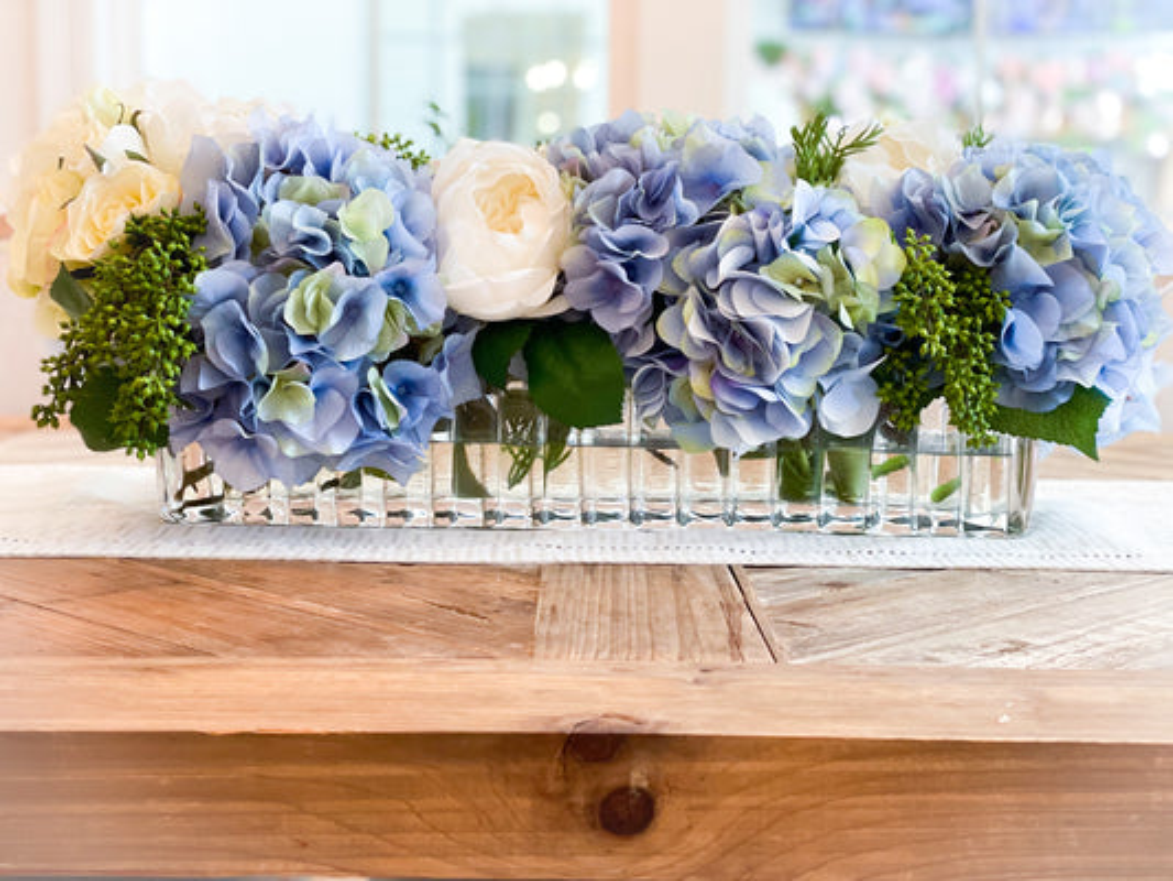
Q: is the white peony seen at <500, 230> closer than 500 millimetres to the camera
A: no
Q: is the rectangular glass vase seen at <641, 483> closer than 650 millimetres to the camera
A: no
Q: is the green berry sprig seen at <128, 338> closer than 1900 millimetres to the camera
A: yes
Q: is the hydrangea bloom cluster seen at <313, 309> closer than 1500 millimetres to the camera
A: yes
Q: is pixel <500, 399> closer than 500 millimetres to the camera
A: no
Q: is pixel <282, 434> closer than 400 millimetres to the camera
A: no
